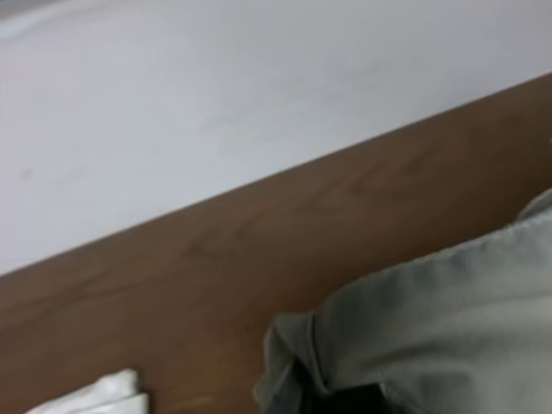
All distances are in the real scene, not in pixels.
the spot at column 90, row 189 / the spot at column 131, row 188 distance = 6 centimetres
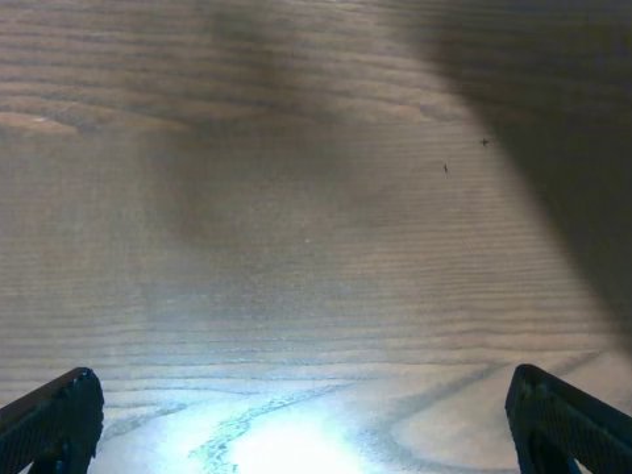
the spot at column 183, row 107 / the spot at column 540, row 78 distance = 28 centimetres
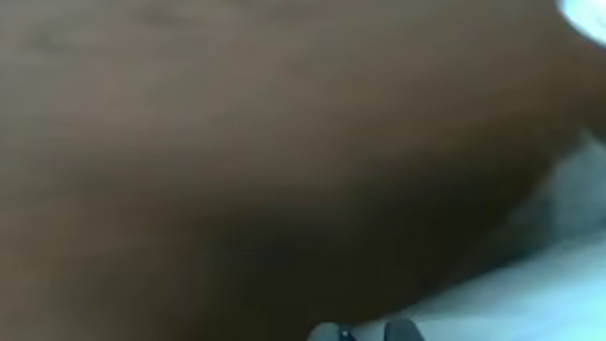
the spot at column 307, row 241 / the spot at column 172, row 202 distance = 12 centimetres
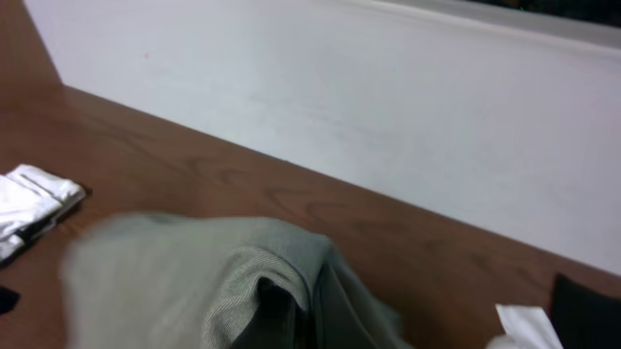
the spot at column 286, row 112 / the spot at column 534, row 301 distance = 56 centimetres
